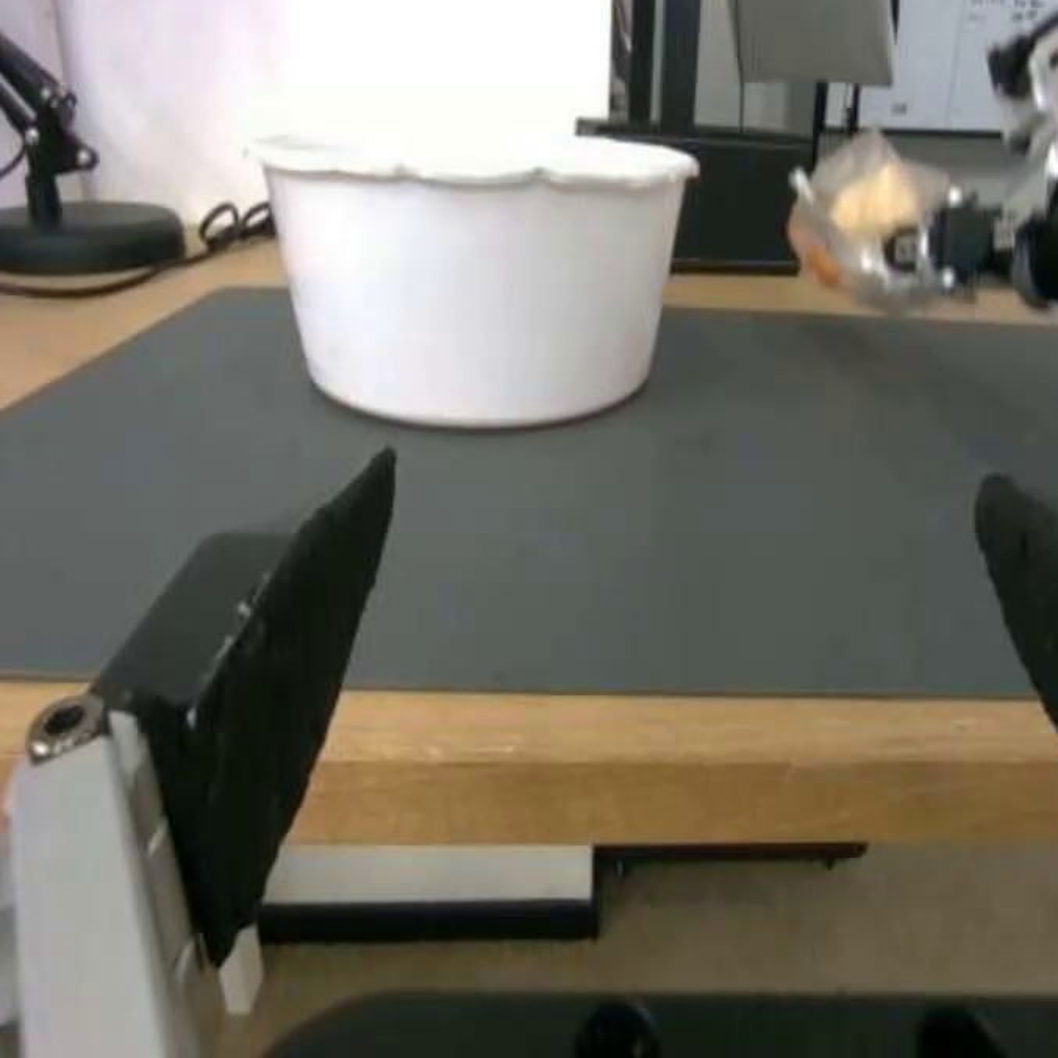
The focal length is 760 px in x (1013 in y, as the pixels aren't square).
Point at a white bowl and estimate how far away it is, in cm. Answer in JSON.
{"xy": [477, 286], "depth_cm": 34.4}
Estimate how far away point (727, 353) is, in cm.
49.4
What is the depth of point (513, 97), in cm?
78.2
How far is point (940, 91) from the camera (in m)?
2.700
